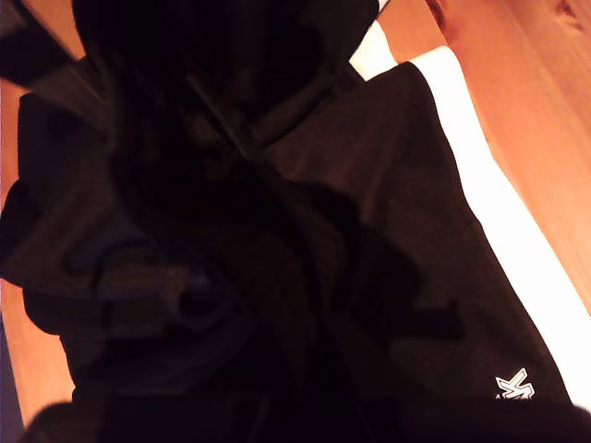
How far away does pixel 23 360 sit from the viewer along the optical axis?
252 mm

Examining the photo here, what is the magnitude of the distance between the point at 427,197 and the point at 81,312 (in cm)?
20.3

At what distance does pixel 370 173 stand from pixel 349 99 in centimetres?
5.1

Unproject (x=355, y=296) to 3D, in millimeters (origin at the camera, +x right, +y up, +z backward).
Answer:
(32, -44, -246)

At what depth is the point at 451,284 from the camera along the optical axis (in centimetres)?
25.1

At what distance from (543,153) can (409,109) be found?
9.9 centimetres

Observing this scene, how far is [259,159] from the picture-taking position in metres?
0.251

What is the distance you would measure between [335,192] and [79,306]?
0.150 meters

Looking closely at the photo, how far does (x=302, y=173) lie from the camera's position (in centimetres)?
25.6

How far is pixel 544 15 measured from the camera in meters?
0.308

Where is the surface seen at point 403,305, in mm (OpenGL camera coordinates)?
(60, -50, -247)

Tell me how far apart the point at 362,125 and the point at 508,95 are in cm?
11.4

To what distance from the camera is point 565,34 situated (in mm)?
305

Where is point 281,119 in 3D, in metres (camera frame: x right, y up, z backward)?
(-0.012, 0.063, -0.259)

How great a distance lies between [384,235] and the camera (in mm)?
253

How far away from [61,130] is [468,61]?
0.882ft

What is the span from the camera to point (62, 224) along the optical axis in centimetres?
20.7

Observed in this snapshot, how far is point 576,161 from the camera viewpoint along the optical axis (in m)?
0.283
